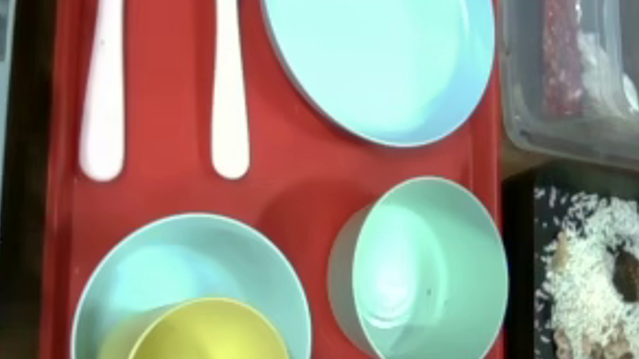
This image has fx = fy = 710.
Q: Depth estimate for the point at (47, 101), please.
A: 0.350 m
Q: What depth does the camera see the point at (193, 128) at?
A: 0.389 m
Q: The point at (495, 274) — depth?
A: 0.441 m
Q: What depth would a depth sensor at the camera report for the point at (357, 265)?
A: 0.432 m
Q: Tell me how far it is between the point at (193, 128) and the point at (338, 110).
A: 0.095 m
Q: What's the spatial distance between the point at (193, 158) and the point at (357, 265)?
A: 0.121 m
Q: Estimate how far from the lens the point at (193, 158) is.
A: 0.386 m
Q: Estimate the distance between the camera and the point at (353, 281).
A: 0.389 m
